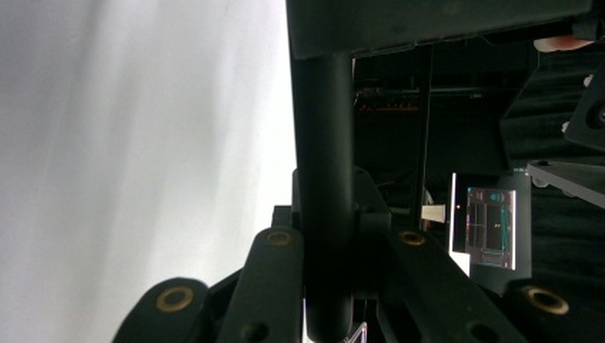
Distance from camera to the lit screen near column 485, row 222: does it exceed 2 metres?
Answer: nope
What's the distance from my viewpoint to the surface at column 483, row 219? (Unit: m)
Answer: 1.54
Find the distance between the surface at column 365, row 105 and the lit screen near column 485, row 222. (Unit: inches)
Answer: 40
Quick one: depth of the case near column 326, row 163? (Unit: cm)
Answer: 7
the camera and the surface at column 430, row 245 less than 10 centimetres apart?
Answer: yep
